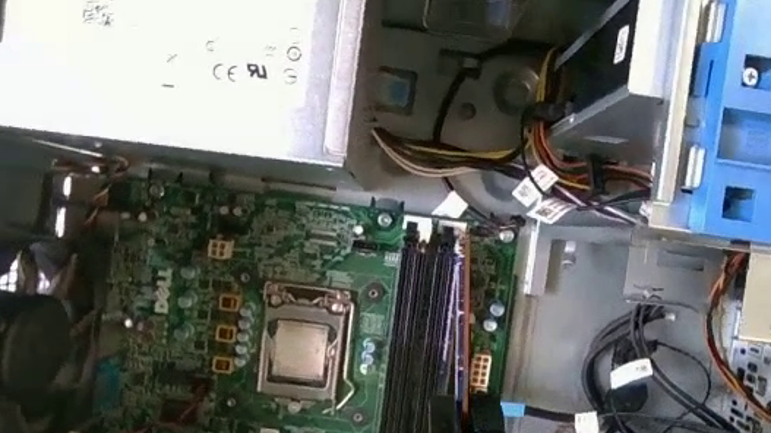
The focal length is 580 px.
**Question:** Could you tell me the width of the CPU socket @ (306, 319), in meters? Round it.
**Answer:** About 0.05 meters across.

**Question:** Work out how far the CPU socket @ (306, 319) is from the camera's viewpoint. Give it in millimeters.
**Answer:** 337 millimeters.

